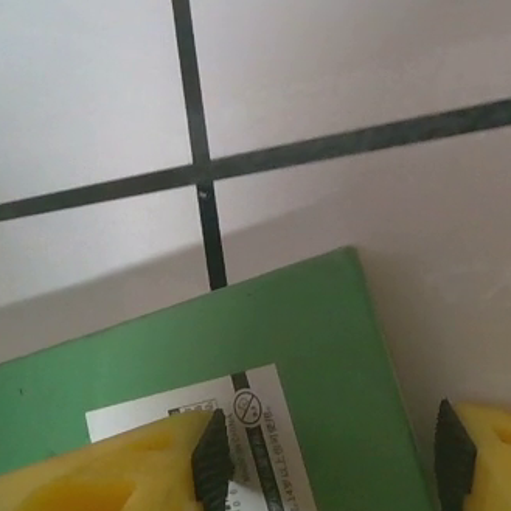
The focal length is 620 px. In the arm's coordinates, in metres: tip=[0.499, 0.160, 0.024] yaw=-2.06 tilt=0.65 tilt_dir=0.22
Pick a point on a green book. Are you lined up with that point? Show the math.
Green book: pixel (281, 348)
Going straight down, the gripper lands at: (331, 441)
Gap right in the image ≈ -0.005 m
Gap up in the image ≈ 0.014 m
Image right, in the arm's axes = (cos(yaw), sin(yaw)) = (cos(-2.06), sin(-2.06)) = (-0.470, -0.883)
Image up, in the arm's axes = (-sin(yaw), cos(yaw)) = (0.883, -0.470)
Move = gap right × image right + gap up × image up = -0.005 × (-0.470, -0.883) + 0.014 × (0.883, -0.470) = (0.015, -0.002) m
New position = tip + move = (0.499, 0.160) + (0.015, -0.002) = (0.514, 0.158) m
Distance to move = √(0.015² + (-0.002)²) = 0.015 m
Lined up (within 0.02 m)? 0.015 < 0.02, so yes
